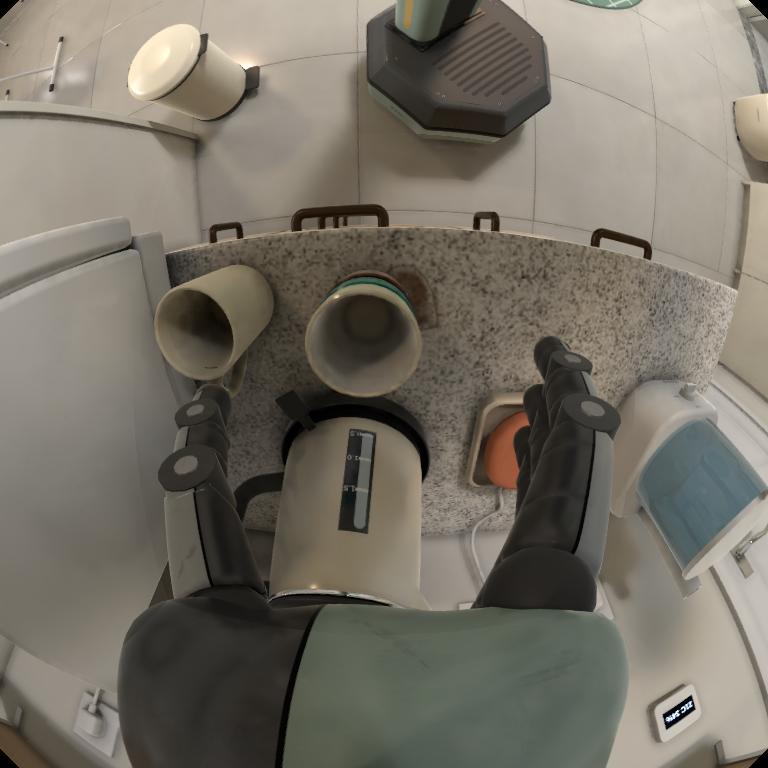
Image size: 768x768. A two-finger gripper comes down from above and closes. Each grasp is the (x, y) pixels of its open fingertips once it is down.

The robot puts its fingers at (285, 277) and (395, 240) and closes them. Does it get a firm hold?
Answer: No

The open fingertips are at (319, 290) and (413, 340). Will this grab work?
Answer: Yes

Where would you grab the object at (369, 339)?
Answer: [[315, 303], [421, 321]]

